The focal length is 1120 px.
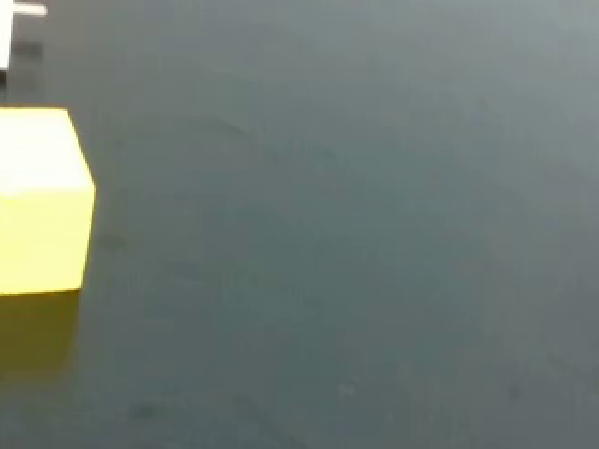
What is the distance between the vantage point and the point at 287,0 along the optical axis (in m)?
0.47

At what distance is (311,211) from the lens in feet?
1.19

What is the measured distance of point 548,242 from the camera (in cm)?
38.6

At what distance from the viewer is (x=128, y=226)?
1.092 feet

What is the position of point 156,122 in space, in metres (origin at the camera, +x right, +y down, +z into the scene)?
(-0.048, -0.034, 0.379)

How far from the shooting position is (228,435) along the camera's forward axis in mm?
279

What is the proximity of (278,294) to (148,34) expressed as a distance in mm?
142

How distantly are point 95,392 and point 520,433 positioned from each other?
4.62 inches

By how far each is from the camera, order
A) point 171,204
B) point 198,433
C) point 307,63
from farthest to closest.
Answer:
point 307,63
point 171,204
point 198,433

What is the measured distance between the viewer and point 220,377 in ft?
0.96

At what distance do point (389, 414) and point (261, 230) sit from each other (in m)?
0.08

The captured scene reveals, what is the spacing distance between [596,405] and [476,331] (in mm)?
40

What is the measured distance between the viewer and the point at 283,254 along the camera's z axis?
34.2cm

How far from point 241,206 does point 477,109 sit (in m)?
0.13

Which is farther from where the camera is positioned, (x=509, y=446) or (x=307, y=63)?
(x=307, y=63)

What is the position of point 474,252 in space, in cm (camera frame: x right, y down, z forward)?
(5.7, 0.9, 37.0)

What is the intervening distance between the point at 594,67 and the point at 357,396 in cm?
25.7

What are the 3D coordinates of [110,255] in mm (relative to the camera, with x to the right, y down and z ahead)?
(-54, 9, 320)

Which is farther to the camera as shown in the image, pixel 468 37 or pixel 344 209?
pixel 468 37

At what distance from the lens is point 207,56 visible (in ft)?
1.38

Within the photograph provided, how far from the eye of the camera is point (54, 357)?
28.4cm

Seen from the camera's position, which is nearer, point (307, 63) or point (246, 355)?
point (246, 355)

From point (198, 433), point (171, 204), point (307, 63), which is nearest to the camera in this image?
point (198, 433)
